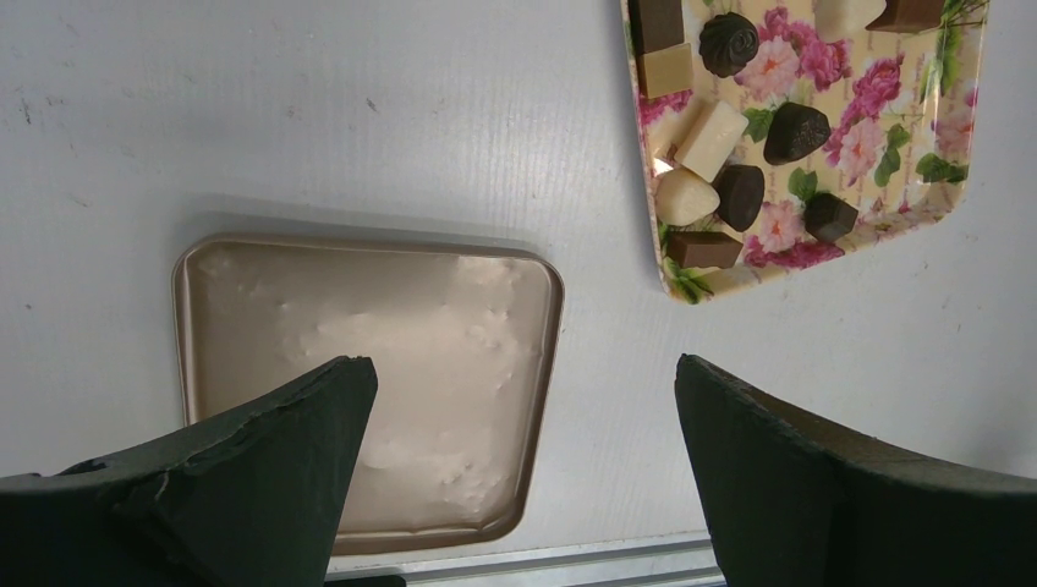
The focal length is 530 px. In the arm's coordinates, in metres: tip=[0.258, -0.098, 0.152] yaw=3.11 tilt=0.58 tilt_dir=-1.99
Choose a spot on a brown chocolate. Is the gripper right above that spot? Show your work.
Brown chocolate: pixel (700, 250)
Where the gripper would land: (461, 248)
Gap right in the image ≈ 0.126 m
Gap up in the image ≈ -0.004 m
Image right, in the arm's axes = (cos(yaw), sin(yaw)) = (cos(3.11), sin(3.11)) = (-1.000, 0.032)
Image up, in the arm's axes = (-sin(yaw), cos(yaw)) = (-0.032, -1.000)
Move = gap right · image right + gap up · image up = 0.126 · (-1.000, 0.032) + (-0.004) · (-0.032, -1.000) = (-0.126, 0.008) m
New position = tip + move = (0.258, -0.098) + (-0.126, 0.008) = (0.132, -0.090) m
Distance to move = √((-0.126)² + 0.008²) = 0.126 m
Lined up (within 0.02 m)? 0.126 ≥ 0.02, so no
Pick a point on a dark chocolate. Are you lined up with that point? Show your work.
Dark chocolate: pixel (740, 182)
Where the gripper would land: (461, 248)
Gap right in the image ≈ 0.147 m
Gap up in the image ≈ 0.031 m
Image right, in the arm's axes = (cos(yaw), sin(yaw)) = (cos(3.11), sin(3.11)) = (-1.000, 0.032)
Image up, in the arm's axes = (-sin(yaw), cos(yaw)) = (-0.032, -1.000)
Move = gap right · image right + gap up · image up = 0.147 · (-1.000, 0.032) + 0.031 · (-0.032, -1.000) = (-0.148, -0.026) m
New position = tip + move = (0.258, -0.098) + (-0.148, -0.026) = (0.110, -0.124) m
Distance to move = √((-0.148)² + (-0.026)²) = 0.150 m
Lined up (within 0.02 m)? 0.150 ≥ 0.02, so no
